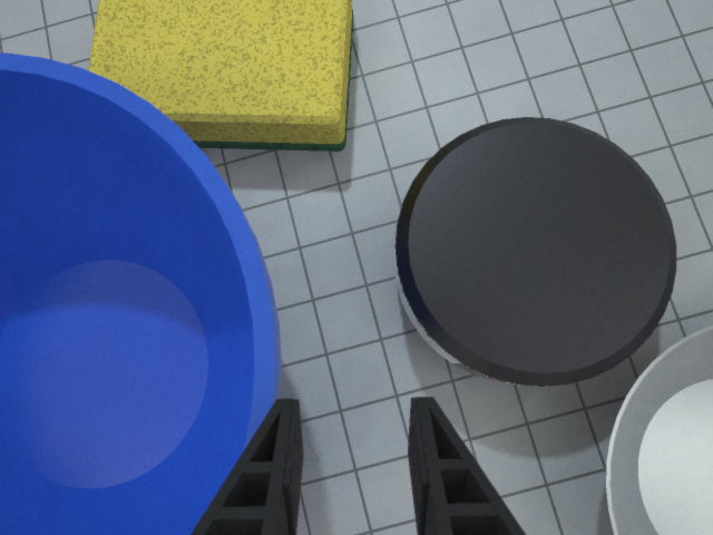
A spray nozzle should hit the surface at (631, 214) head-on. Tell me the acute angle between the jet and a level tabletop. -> 90 degrees
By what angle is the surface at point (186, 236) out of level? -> 56 degrees
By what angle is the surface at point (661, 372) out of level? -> 52 degrees
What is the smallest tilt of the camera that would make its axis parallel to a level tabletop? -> 79 degrees
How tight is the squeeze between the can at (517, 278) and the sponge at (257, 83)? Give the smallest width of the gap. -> 3 cm
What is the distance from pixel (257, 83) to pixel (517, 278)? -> 11 cm
